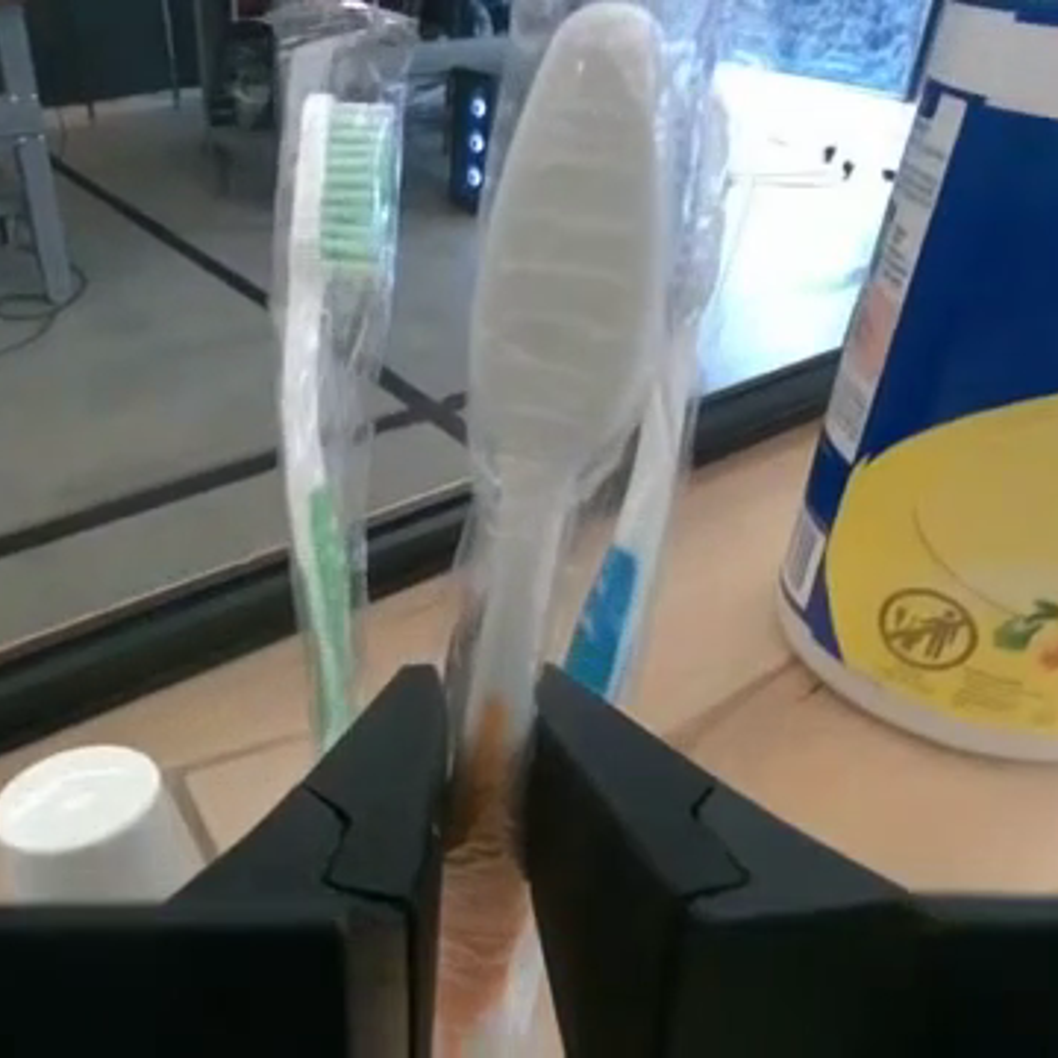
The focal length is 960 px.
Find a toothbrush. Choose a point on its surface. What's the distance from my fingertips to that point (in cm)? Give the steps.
Where the fingertips would meet: pixel (485, 704), depth ~ 11.0 cm
Toothbrush: pixel (342, 236), depth ~ 15.4 cm
Ahead = object depth - fingertip depth = 15.4 - 11.0 = 4.4 cm
Right of the fingertips ~ -1.9 cm
Down from the fingertips ~ -6.8 cm
Straight-line distance = sqrt(ahead**2 + right**2 + down**2) = sqrt(4.4**2 + (-1.9)**2 + (-6.8)**2) = 8.3 cm
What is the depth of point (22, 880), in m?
0.12
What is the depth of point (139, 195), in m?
3.91
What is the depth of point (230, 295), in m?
3.06
